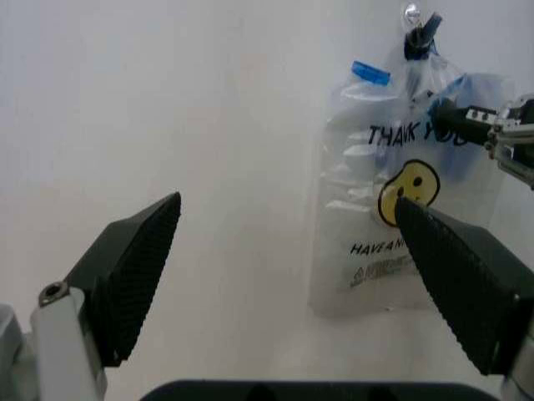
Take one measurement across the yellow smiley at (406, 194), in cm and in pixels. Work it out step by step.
True span ≈ 12.2 cm
Edges: (382, 219), (432, 169)
Apparent span = √((432 − 382)² + (219 − 169)²) = 71 px
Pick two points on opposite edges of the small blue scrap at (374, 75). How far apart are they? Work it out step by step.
True span ≈ 6.5 cm
Edges: (352, 67), (389, 81)
Apparent span = √((389 − 352)² + (81 − 67)²) = 40 px
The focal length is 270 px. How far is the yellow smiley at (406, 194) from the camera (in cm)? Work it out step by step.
Distance = focal length × true span ÷ apparent span = 270 × 12.2 ÷ 71 = 46.4 cm
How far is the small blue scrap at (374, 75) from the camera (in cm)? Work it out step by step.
Distance = focal length × true span ÷ apparent span = 270 × 6.5 ÷ 40 = 43.9 cm
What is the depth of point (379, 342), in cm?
56.0
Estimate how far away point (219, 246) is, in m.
0.512
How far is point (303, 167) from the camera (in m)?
0.490
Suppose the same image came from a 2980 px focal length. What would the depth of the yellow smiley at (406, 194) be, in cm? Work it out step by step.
Distance = focal length × true span ÷ apparent span = 2980 × 12.2 ÷ 71 = 512.1 cm
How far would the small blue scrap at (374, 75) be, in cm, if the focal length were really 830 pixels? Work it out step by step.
Distance = focal length × true span ÷ apparent span = 830 × 6.5 ÷ 40 = 134.9 cm
